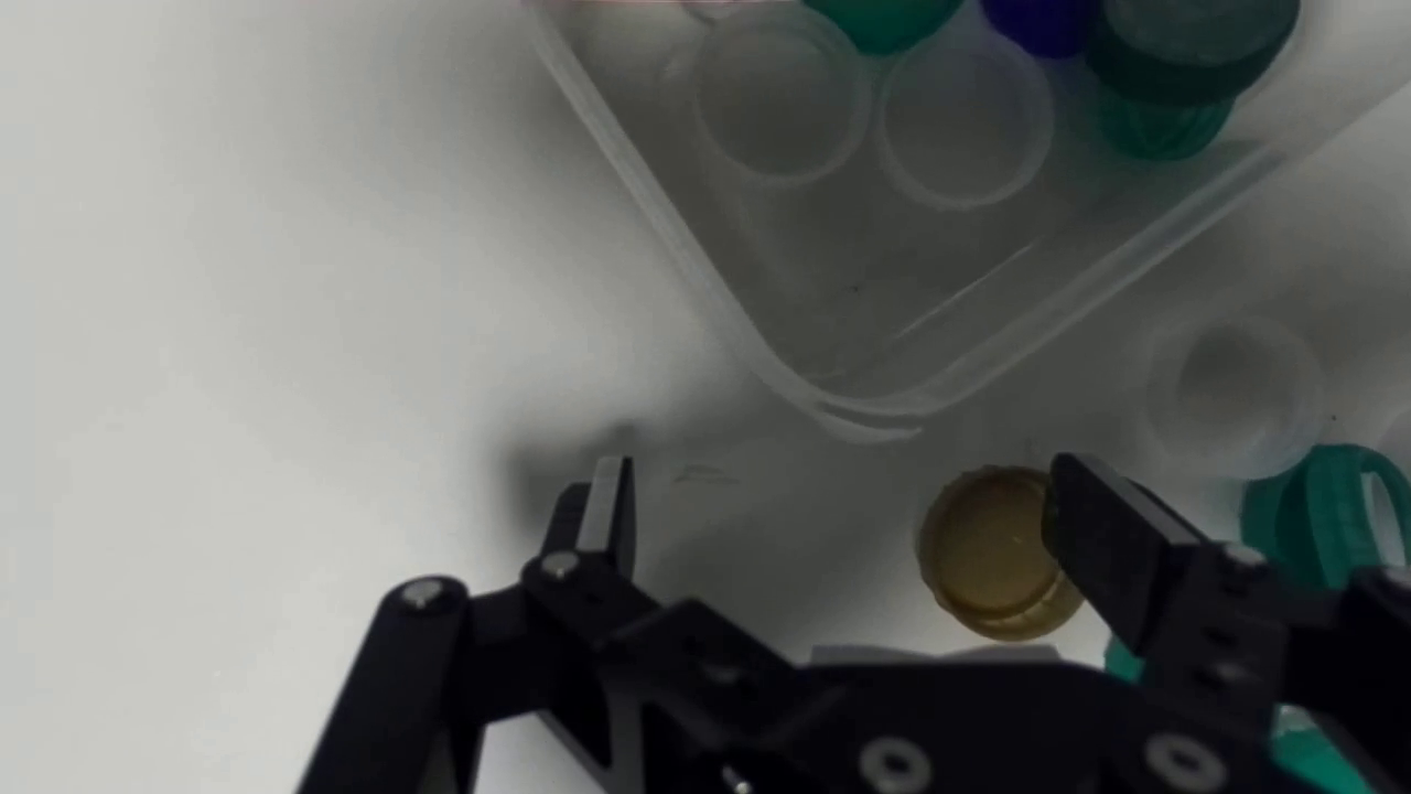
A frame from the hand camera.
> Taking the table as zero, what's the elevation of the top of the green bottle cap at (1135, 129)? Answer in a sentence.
Measured up from the table, the highest point of the green bottle cap at (1135, 129) is at 22 millimetres.
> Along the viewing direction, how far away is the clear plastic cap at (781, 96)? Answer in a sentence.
The z-distance from the camera to the clear plastic cap at (781, 96) is 173 millimetres.
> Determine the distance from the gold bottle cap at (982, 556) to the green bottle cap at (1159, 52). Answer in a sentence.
The distance of the gold bottle cap at (982, 556) from the green bottle cap at (1159, 52) is about 115 millimetres.
